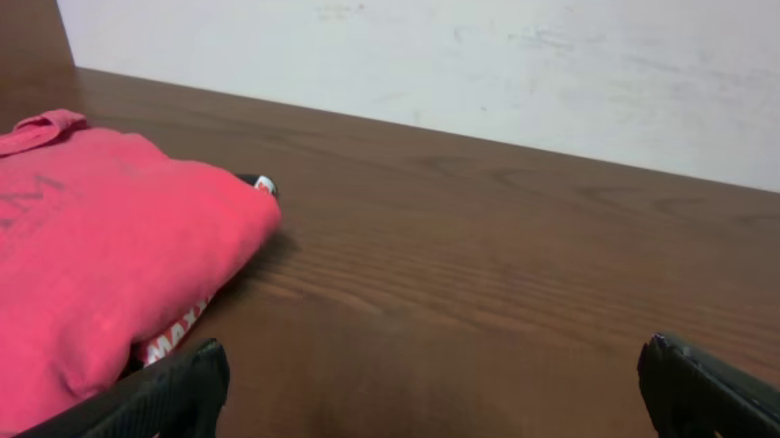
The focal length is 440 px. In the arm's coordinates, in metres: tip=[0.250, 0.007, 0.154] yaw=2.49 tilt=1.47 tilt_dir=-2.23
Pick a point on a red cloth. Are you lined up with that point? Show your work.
Red cloth: pixel (133, 227)
Going straight down, the gripper lands: below the image
Gap right in the image ≈ -0.160 m
Gap up in the image ≈ 0.139 m
Image right, in the arm's axes = (cos(yaw), sin(yaw)) = (cos(2.49), sin(2.49)) = (-0.795, 0.606)
Image up, in the arm's axes = (-sin(yaw), cos(yaw)) = (-0.606, -0.795)
Move = gap right * image right + gap up * image up = -0.160 * (-0.795, 0.606) + 0.139 * (-0.606, -0.795) = (0.043, -0.207) m
New position = tip + move = (0.250, 0.007) + (0.043, -0.207) = (0.293, -0.200) m
Length of the move = sqrt(0.043^2 + (-0.207)^2) = 0.211 m
Lined up (within 0.02 m)? 0.211 >= 0.02, so no
